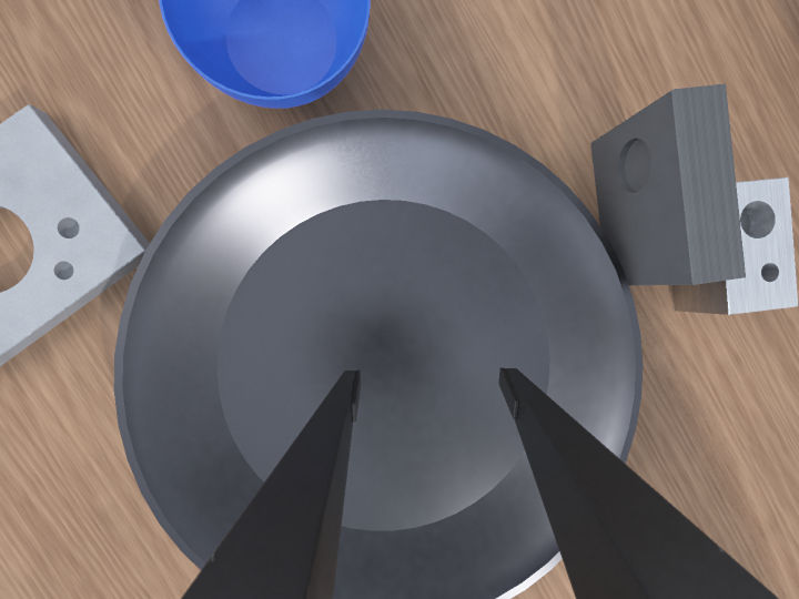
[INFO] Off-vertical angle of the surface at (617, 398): 47 deg
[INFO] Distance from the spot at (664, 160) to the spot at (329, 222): 16.5 cm
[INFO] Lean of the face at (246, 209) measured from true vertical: 54 deg
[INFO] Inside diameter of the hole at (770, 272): 1.0 cm
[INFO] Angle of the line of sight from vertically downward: 5 deg
